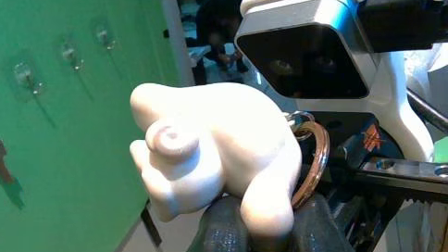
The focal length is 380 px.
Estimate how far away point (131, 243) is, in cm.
68.3
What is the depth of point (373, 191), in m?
0.137
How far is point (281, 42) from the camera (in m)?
0.127
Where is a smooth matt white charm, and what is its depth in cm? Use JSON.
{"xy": [217, 153], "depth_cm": 9.4}
